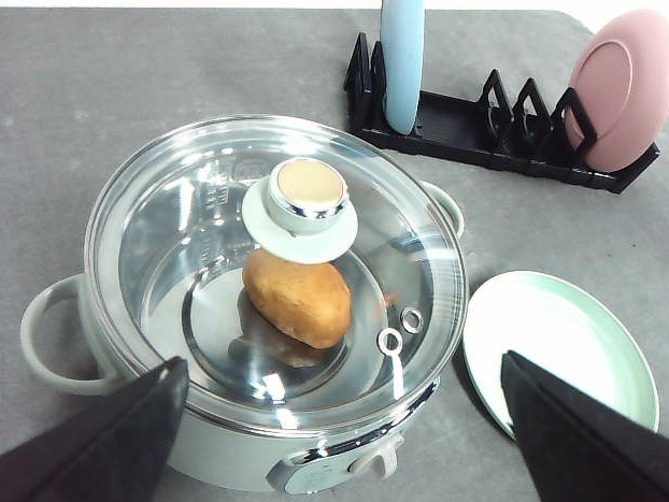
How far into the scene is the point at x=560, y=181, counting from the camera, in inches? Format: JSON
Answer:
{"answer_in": 26.7}
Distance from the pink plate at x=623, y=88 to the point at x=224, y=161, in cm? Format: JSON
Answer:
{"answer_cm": 48.5}
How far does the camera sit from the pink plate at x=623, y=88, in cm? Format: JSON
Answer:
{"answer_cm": 57.0}
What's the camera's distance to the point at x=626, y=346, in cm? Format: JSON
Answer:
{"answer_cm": 50.9}
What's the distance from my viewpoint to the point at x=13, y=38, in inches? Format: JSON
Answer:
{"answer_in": 23.1}
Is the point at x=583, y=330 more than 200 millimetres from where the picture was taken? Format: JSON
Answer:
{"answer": true}
